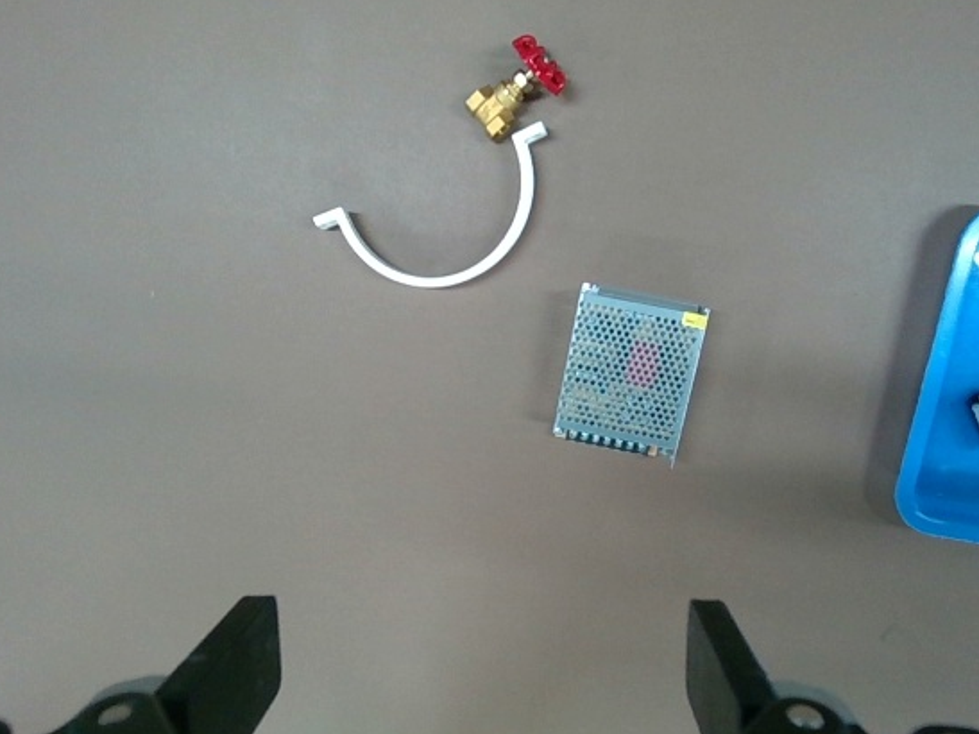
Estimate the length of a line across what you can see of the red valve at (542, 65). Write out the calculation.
Actual span ≈ 4.8 cm
Edges: (519, 38), (563, 90)
Span in the image = √((563 - 519)² + (90 - 38)²) = 68 px
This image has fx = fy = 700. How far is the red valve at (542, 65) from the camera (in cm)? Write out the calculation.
Distance = focal length × actual span / span in the image = 700 × 4.8 / 68 = 49.4 cm
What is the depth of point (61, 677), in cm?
67.1
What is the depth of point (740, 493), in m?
0.59
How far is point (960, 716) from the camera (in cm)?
60.9
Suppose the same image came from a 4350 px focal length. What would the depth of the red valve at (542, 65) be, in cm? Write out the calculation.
Distance = focal length × actual span / span in the image = 4350 × 4.8 / 68 = 307.1 cm
